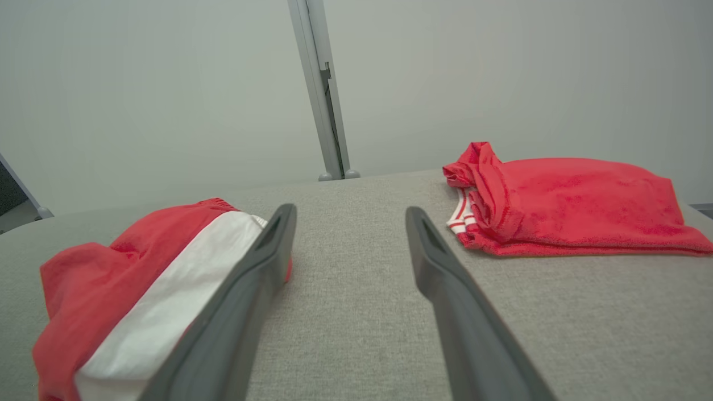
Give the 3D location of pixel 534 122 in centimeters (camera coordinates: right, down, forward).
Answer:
(39.6, -17.5, 61.0)

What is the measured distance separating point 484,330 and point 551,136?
2.358 feet

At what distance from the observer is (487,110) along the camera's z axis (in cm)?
60.6

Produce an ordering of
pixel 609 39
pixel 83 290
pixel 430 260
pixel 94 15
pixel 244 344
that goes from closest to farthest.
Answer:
pixel 244 344, pixel 430 260, pixel 83 290, pixel 609 39, pixel 94 15

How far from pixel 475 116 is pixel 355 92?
272 millimetres

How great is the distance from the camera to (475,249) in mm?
248

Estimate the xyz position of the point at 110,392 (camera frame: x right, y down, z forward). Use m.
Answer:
(-0.142, 0.111, 0.151)

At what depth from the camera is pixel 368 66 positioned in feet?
1.907

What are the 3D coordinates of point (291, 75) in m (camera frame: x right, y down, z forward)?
(-0.141, -0.274, 0.600)

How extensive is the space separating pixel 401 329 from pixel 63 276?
25.0cm

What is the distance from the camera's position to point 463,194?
322 mm

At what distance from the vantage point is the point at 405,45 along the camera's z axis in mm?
553

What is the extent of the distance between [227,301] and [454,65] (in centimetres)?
62.9

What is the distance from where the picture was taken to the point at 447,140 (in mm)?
650

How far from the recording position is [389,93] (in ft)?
1.989

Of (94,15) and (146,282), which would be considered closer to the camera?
(146,282)

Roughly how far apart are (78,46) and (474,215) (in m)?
0.902

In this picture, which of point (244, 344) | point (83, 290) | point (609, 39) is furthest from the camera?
point (609, 39)

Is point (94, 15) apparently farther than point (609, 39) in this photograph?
Yes

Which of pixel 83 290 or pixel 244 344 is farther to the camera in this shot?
pixel 83 290

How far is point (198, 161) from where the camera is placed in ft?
2.389

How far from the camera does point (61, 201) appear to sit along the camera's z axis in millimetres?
845

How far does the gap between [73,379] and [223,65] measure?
624 mm
